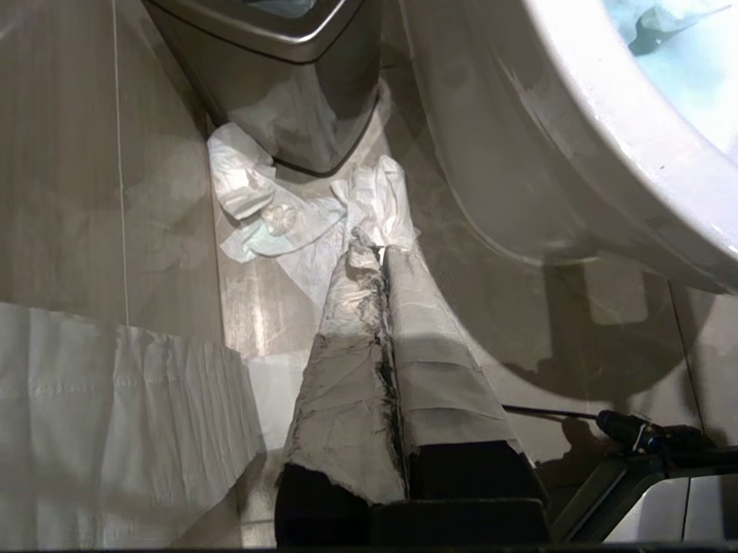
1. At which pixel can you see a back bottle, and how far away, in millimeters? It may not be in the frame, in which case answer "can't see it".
can't see it
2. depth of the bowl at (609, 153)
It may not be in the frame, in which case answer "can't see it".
293mm
